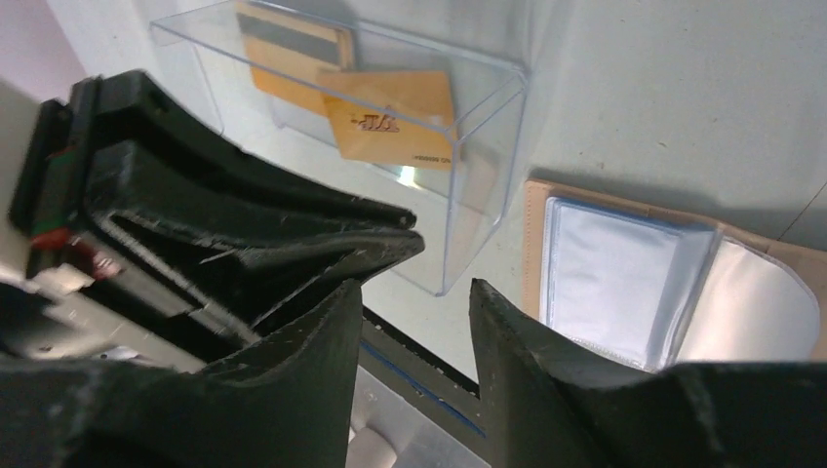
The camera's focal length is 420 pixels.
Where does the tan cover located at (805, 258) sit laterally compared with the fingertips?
I'd say 0.145 meters to the right.
